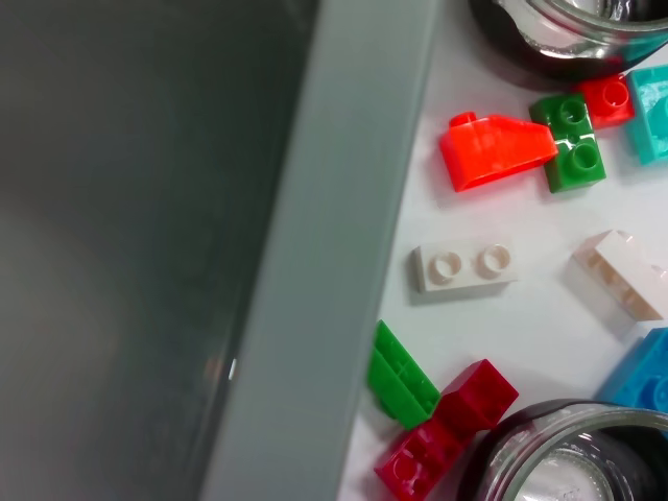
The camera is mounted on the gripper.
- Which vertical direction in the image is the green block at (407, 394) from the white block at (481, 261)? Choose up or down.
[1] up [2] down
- 2
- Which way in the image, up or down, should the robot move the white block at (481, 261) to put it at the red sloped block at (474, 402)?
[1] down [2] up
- 1
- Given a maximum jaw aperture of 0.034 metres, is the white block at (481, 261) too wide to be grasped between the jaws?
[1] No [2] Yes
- 1
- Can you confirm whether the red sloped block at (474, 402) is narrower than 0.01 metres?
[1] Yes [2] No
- 2
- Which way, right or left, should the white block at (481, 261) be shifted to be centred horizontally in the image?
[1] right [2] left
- 2
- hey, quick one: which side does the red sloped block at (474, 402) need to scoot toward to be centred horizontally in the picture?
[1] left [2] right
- 1
